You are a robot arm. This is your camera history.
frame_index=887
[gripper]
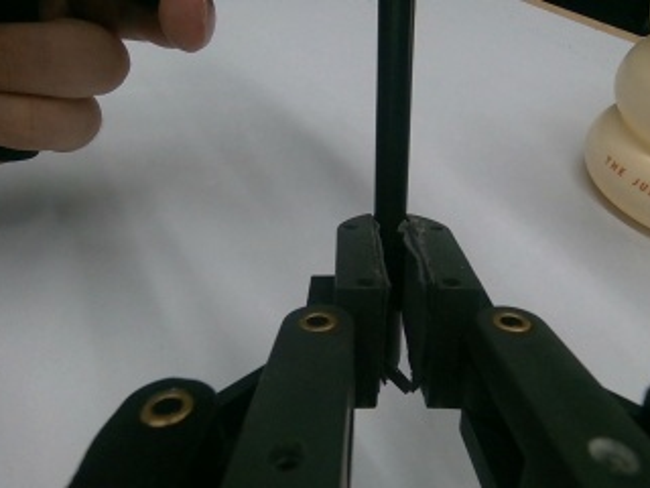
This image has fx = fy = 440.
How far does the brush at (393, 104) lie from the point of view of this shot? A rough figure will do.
From the viewpoint of this photo, the brush at (393, 104) is 8 centimeters away.
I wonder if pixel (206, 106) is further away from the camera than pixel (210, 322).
Yes.
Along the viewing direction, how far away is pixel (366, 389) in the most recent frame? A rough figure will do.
The camera is separated from pixel (366, 389) in the most recent frame by 8 centimeters.
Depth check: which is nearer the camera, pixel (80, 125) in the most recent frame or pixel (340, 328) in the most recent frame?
When pixel (80, 125) in the most recent frame and pixel (340, 328) in the most recent frame are compared by distance to the camera, the closer is pixel (340, 328) in the most recent frame.
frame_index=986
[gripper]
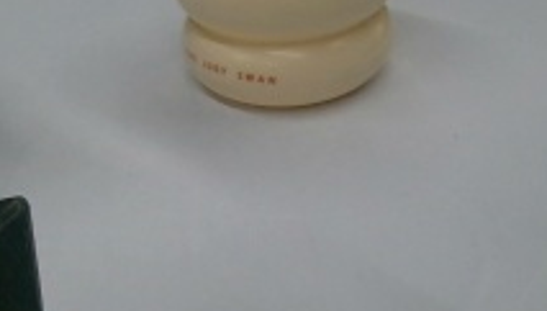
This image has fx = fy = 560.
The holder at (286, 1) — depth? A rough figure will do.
Relative to the camera, the holder at (286, 1) sits at a depth of 22 centimeters.
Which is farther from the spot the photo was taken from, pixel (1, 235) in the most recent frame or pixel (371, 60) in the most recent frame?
Comparing how far pixel (1, 235) in the most recent frame and pixel (371, 60) in the most recent frame are from the camera, the farther is pixel (371, 60) in the most recent frame.
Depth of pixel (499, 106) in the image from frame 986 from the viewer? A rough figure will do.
Pixel (499, 106) in the image from frame 986 is at a depth of 26 centimeters.
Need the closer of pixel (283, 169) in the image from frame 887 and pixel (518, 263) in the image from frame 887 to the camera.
From the camera's viewpoint, the closer of pixel (283, 169) in the image from frame 887 and pixel (518, 263) in the image from frame 887 is pixel (518, 263) in the image from frame 887.
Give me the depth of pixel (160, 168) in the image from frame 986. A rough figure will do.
Relative to the camera, pixel (160, 168) in the image from frame 986 sits at a depth of 23 centimeters.
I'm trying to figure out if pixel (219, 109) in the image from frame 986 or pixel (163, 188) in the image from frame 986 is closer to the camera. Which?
In the comparison between pixel (219, 109) in the image from frame 986 and pixel (163, 188) in the image from frame 986, the closer to the camera is pixel (163, 188) in the image from frame 986.
